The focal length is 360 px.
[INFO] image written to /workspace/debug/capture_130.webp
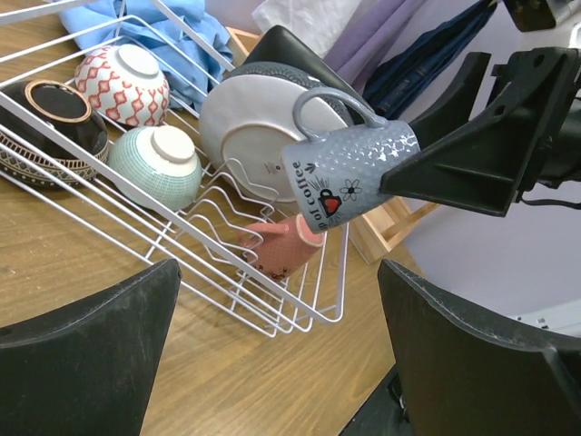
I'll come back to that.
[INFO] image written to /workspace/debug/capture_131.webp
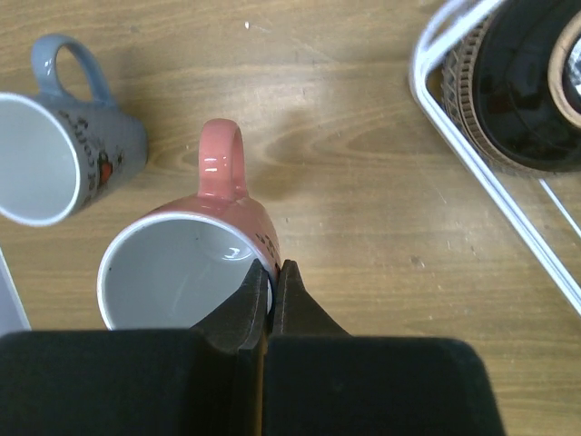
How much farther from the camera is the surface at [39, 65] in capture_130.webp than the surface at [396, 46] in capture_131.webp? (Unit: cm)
21.4 centimeters
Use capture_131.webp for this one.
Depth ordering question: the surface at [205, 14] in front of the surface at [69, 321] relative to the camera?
yes
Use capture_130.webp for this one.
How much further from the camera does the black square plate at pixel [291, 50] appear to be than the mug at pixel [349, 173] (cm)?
21.3 centimeters
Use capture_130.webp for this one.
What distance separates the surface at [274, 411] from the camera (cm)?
38.9 centimeters
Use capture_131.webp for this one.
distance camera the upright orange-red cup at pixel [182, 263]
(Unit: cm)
16.5 centimeters
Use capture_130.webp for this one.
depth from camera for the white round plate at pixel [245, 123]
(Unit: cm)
40.2 centimeters
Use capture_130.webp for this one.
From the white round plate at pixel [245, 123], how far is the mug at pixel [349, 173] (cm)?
20.8 centimeters
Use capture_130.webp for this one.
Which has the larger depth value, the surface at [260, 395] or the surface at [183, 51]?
the surface at [183, 51]
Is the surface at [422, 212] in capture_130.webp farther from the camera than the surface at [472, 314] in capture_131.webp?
yes
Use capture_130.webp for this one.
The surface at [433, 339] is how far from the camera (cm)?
9.2 centimeters
